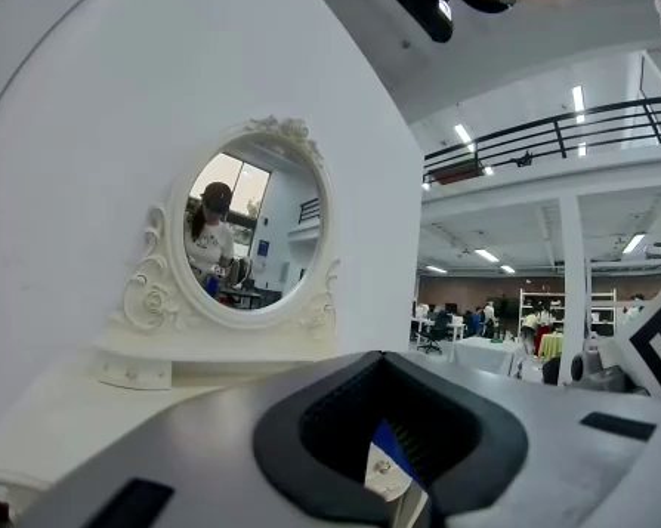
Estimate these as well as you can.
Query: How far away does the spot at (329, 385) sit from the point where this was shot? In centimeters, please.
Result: 8.3 cm
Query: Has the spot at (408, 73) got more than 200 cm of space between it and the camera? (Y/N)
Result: Y
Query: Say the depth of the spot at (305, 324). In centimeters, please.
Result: 78.4 cm
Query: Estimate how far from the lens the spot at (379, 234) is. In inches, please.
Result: 40.5 in
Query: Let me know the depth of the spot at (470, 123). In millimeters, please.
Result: 3499 mm
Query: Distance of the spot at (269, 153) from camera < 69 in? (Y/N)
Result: Y
